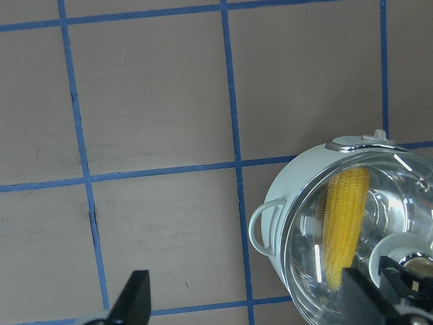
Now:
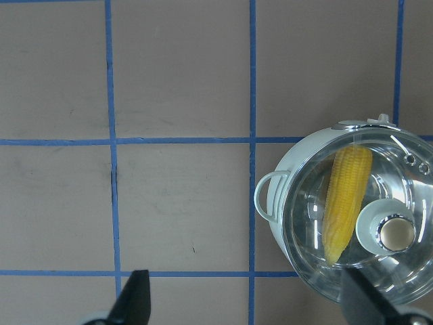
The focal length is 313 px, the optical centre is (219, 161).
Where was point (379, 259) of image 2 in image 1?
hidden
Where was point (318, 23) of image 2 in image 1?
[297, 33]
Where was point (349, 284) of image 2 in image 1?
on the gripper
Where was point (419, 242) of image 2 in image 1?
hidden
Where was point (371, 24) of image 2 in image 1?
[353, 29]
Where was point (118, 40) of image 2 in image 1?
[81, 68]
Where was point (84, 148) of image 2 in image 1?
[57, 190]
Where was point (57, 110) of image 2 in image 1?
[21, 152]
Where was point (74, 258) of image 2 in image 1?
[59, 308]
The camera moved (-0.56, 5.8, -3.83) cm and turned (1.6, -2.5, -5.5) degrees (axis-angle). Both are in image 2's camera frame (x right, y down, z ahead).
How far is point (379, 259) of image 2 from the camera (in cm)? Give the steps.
In image 1: hidden, so can't triangulate
Estimated depth ~ 46.4 cm
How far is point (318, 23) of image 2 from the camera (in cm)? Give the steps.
In image 1: (297, 33)
Lens distortion: small
Corrected for the turn = (297, 33) rotated by (-1.6, 2.5, 5.5) degrees = (322, 50)
Shift in y = 50 - 23 = 27 px
Pixels from centre = 50 - 161 = -111 px
Depth = (focal length * move down - pixels from centre * move ahead) / shift = (313 * 5.8 - (-111) * (-3.83)) / 27 = (1815.4 - 425.13) / 27 = 1390.27 / 27 = 51.5 cm
